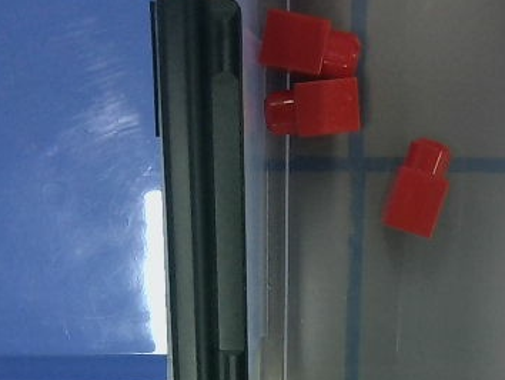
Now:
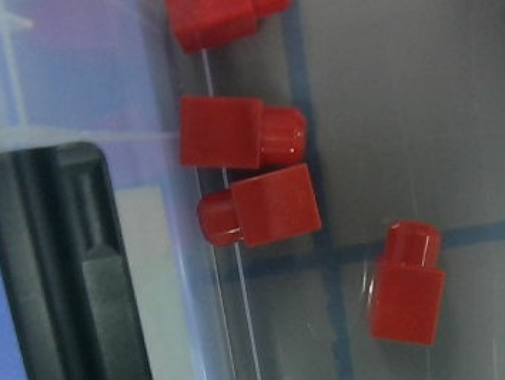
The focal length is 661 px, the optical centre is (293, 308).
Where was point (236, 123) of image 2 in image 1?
[308, 35]
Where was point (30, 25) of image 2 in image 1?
out of view
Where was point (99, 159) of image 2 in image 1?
[236, 12]
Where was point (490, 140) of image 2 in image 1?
[500, 90]
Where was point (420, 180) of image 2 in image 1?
[440, 113]
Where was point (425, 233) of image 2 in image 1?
[439, 149]
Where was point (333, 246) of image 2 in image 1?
[362, 154]
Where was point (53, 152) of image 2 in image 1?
[209, 1]
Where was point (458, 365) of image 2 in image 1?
[445, 268]
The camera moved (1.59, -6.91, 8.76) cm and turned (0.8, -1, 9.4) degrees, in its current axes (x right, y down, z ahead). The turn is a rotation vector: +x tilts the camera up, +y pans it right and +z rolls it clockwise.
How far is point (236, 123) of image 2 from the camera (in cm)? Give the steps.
Match in image 1: (308, 35)
Lens distortion: small
With the camera's turn undone = (308, 35) rotated by (-0.8, 1, -9.4) degrees = (276, 46)
Parallax in y = 46 - 123 = -77 px
Pixels from centre = 46 - 308 = -262 px
Depth = (focal length * move down - pixels from centre * move ahead) / parallax = (661 * (-6.91) - (-262) * 8.76) / (-77) = (-4567.51 - (-2295.12)) / (-77) = -2272.39 / (-77) = 29.5 cm
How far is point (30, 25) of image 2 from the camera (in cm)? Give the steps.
Match in image 1: out of view, so can't triangulate
Depth by eye ~ 18.4 cm
